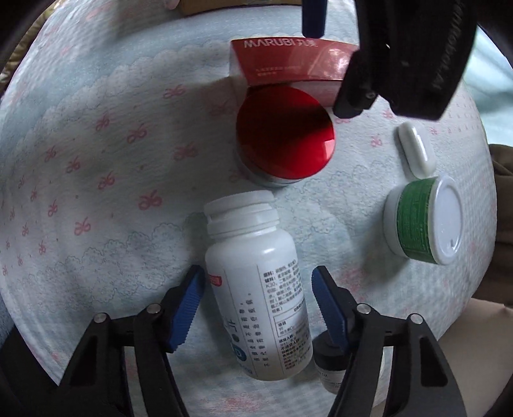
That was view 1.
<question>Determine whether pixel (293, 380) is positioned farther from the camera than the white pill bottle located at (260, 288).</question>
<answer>yes</answer>
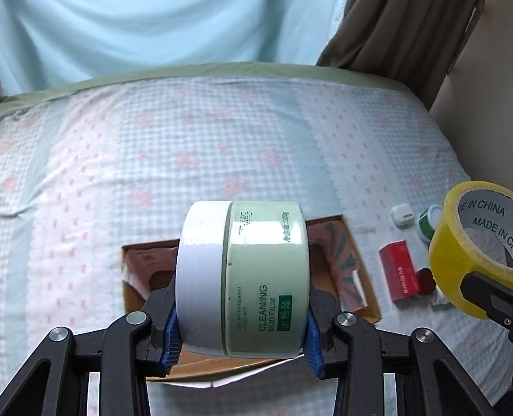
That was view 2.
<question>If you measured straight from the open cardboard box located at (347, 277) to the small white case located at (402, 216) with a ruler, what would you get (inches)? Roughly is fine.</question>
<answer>9</answer>
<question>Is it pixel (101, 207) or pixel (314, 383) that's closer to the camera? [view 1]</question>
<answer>pixel (101, 207)</answer>
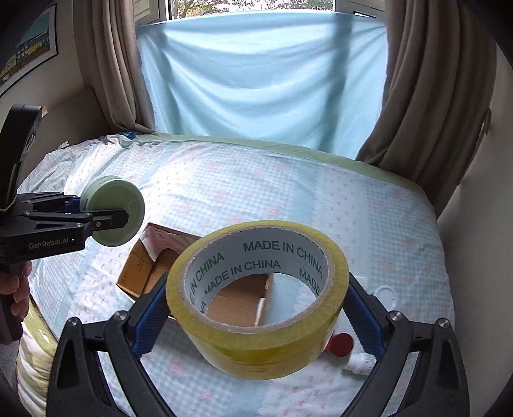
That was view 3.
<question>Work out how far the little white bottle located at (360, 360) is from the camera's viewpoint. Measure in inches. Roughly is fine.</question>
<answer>11</answer>
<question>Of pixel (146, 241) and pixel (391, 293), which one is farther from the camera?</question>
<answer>pixel (146, 241)</answer>
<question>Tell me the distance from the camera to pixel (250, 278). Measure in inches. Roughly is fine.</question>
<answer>17</answer>
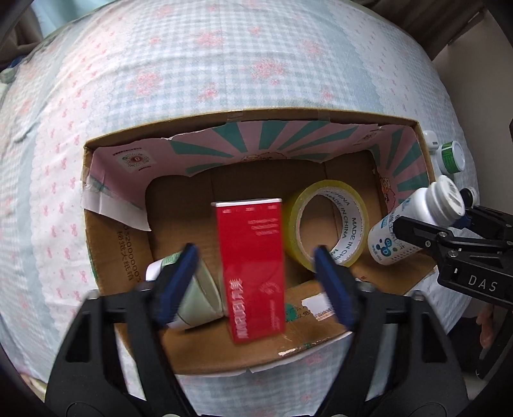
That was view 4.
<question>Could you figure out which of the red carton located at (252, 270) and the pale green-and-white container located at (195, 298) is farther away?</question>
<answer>pale green-and-white container</answer>
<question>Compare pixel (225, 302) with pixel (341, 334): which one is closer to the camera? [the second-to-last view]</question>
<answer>pixel (341, 334)</answer>
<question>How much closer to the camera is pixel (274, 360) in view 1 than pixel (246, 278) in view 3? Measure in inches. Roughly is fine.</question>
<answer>14</answer>
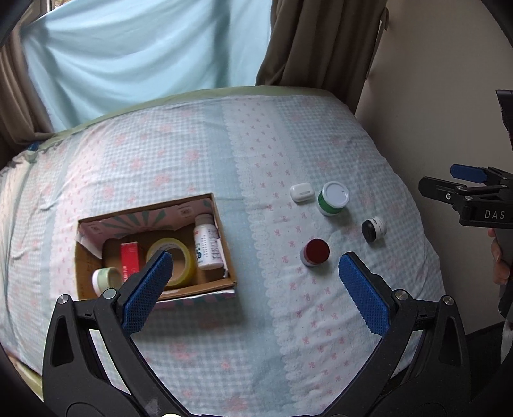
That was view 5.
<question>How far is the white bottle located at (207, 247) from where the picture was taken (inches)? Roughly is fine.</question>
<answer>14</answer>
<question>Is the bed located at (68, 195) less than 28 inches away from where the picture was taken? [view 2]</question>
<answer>yes</answer>
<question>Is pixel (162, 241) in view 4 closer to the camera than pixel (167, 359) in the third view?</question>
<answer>yes</answer>
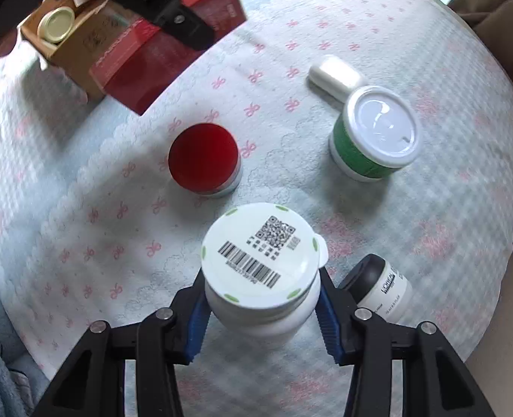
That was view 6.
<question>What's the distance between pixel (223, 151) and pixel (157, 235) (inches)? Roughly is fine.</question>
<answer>4</answer>
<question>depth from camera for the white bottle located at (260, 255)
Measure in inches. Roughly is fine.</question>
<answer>3</answer>
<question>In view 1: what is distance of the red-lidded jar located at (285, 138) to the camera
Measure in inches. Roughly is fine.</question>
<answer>4</answer>
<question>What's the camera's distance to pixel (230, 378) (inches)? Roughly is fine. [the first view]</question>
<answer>5</answer>
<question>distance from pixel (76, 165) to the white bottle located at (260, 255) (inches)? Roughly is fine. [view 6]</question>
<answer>10</answer>
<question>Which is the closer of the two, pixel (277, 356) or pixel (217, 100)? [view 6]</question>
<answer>pixel (277, 356)</answer>
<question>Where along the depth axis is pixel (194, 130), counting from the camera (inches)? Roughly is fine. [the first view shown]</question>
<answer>4</answer>
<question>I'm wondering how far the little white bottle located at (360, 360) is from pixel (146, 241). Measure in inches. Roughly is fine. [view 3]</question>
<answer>21</answer>
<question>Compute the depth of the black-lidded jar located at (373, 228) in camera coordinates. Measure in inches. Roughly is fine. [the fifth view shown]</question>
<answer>15</answer>
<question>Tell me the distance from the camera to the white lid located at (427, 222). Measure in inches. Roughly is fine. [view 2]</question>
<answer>19</answer>
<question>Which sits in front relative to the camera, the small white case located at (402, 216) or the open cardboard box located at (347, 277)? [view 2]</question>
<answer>open cardboard box</answer>
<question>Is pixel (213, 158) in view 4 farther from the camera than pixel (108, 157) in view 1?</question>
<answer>yes</answer>
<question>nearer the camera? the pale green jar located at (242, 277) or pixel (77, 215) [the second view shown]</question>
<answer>pale green jar located at (242, 277)</answer>
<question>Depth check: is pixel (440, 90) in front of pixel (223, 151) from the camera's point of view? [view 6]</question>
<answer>no</answer>
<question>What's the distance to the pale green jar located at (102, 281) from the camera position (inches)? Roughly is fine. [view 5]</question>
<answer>10</answer>
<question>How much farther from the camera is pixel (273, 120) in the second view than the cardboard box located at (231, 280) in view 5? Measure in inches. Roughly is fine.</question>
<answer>12</answer>
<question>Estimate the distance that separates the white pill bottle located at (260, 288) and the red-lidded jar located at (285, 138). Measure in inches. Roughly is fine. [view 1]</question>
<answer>3</answer>
